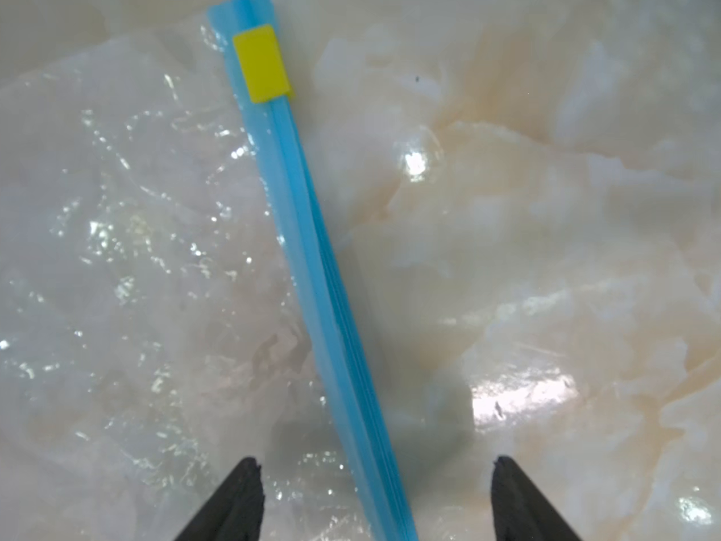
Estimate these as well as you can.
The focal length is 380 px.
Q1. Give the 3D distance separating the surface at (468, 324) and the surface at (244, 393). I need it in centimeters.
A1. 6.2

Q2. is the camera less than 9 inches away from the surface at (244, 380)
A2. Yes.

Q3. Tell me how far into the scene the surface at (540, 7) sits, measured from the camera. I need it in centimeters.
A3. 9.1

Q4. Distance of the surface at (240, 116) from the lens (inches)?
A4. 3.7

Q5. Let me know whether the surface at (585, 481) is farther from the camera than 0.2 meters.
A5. No.

